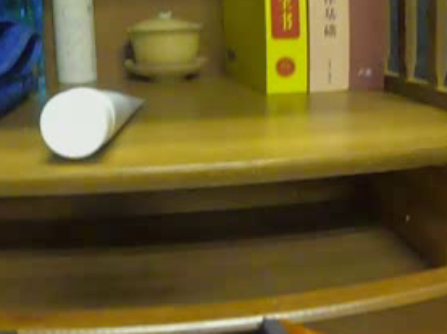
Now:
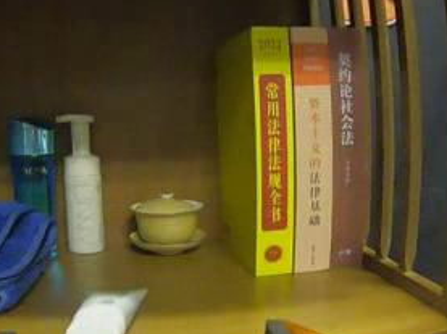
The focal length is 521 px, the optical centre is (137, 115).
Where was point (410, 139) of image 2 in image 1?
out of view
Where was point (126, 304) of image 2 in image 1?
[117, 100]
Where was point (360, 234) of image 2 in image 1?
[381, 55]
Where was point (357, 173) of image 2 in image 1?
out of view
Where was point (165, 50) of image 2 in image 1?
out of view
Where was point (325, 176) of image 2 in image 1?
out of view
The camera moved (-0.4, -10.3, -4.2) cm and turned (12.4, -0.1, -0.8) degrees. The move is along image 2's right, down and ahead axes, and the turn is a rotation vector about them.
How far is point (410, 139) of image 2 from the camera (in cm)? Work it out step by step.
Match in image 1: out of view, so can't triangulate
Estimated depth ~ 39.6 cm
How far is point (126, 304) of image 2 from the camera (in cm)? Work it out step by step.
Match in image 1: (117, 100)
Lens distortion: too large to triangulate
Estimated depth ~ 38.3 cm
